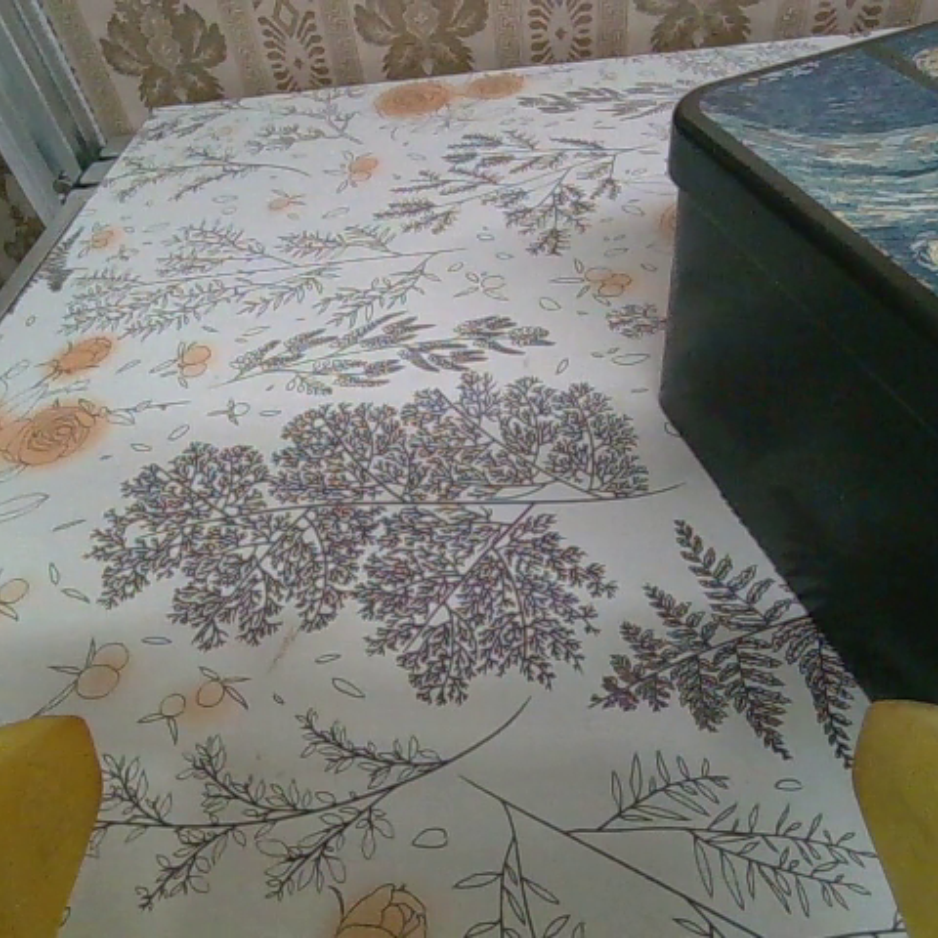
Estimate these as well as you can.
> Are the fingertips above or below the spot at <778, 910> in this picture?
In the picture, the fingertips are above the spot at <778, 910>.
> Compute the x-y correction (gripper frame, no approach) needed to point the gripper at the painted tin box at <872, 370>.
It's 2.5 in right and 1.3 in up in the gripper's frame.
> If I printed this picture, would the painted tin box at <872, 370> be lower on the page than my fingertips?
No.
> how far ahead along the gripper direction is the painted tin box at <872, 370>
1.9 in forward.
